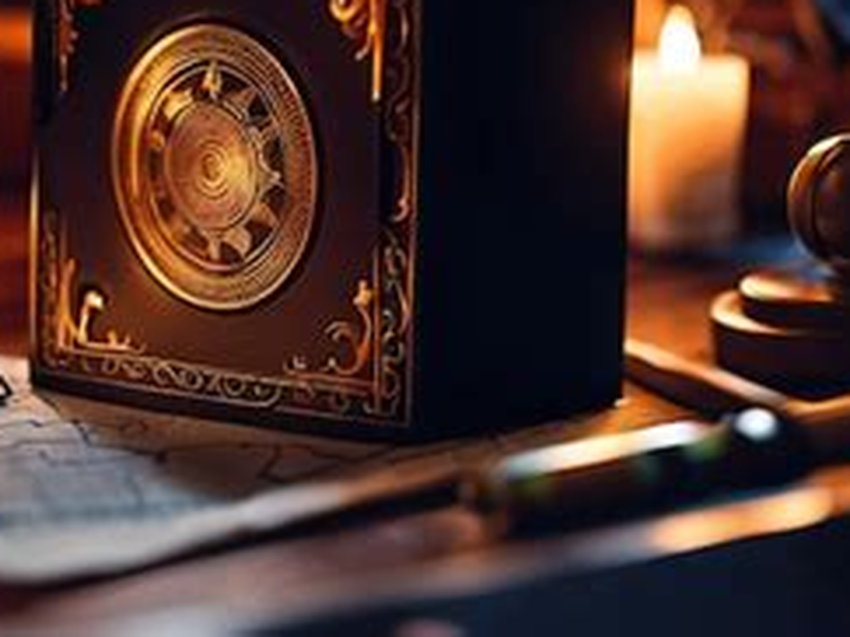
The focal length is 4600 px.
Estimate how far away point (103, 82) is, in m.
1.48
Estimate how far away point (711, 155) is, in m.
1.79
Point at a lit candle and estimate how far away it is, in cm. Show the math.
Location: (687, 141)
Endpoints: (680, 246), (687, 12)
Size in the image = √((687 − 680)² + (246 − 12)²) = 234 px
Actual size ≈ 9.1 cm
Distance from the camera = focal length × actual size ÷ size in the image = 4600 × 9.1 ÷ 234 = 178.9 cm
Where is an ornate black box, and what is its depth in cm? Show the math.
Location: (334, 148)
Endpoints: (40, 134), (620, 162)
Size in the image = √((620 − 40)² + (162 − 134)²) = 581 px
Actual size ≈ 18.2 cm
Distance from the camera = focal length × actual size ÷ size in the image = 4600 × 18.2 ÷ 581 = 144.1 cm
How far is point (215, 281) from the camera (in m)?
1.45
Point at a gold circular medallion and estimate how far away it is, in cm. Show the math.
Location: (215, 166)
Endpoints: (197, 26), (232, 309)
Size in the image = √((232 − 197)² + (309 − 26)²) = 285 px
Actual size ≈ 9.0 cm
Distance from the camera = focal length × actual size ÷ size in the image = 4600 × 9.0 ÷ 285 = 145.3 cm
